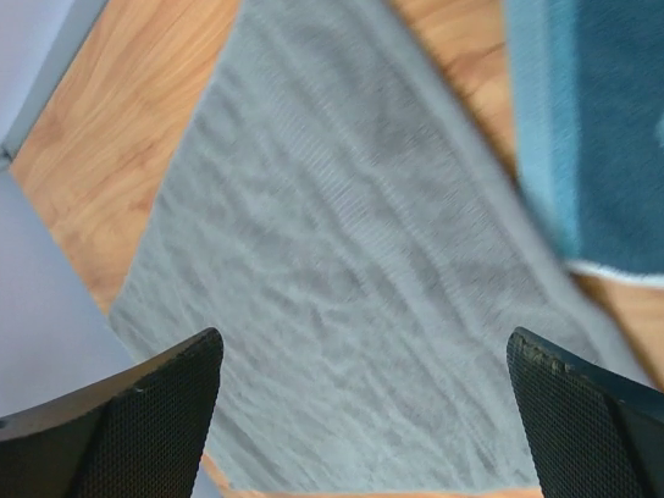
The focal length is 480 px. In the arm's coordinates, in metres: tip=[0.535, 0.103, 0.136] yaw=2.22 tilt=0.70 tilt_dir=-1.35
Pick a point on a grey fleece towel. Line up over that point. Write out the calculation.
Grey fleece towel: at (338, 221)
Where the gripper would land: (515, 209)
Offset right in the image ≈ -0.113 m
Offset up in the image ≈ -0.043 m
Image right, in the arm's axes = (cos(yaw), sin(yaw)) = (cos(2.22), sin(2.22)) = (-0.605, 0.797)
Image up, in the arm's axes = (-sin(yaw), cos(yaw)) = (-0.797, -0.605)
Move = offset right * image right + offset up * image up = -0.113 * (-0.605, 0.797) + (-0.043) * (-0.797, -0.605) = (0.103, -0.064) m
Target = tip + move = (0.535, 0.103) + (0.103, -0.064) = (0.638, 0.039) m
Length of the move = sqrt(0.103^2 + (-0.064)^2) = 0.121 m
Already lined up (within 0.02 m)? 0.121 >= 0.02, so no
